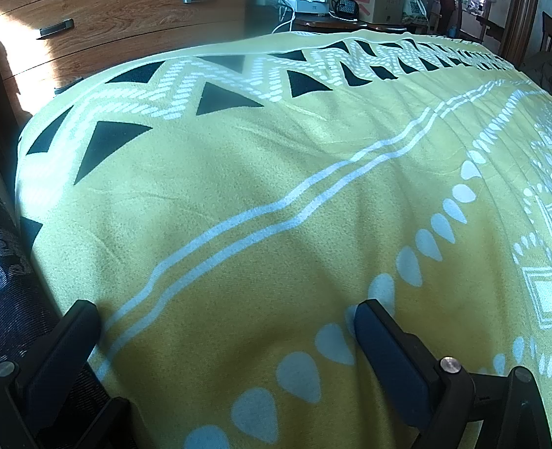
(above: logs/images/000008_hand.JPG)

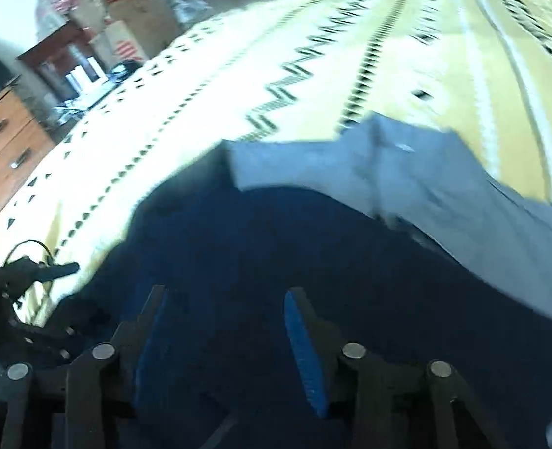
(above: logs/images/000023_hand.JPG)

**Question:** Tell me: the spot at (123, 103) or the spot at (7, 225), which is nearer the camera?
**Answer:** the spot at (7, 225)

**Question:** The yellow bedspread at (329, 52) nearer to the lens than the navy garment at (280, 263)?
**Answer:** no

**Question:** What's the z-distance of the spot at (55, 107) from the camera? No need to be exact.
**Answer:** approximately 1361 millimeters

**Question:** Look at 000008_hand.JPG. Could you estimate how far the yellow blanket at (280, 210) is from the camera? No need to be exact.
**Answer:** approximately 136 millimeters

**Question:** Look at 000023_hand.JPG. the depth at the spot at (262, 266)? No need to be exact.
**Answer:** approximately 266 millimeters

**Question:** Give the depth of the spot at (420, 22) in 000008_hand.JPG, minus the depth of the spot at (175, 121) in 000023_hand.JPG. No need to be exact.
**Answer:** 1033 millimeters

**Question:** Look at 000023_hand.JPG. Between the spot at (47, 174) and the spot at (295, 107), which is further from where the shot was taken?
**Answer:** the spot at (47, 174)

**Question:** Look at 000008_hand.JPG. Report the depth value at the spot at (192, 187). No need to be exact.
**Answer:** approximately 133 millimeters

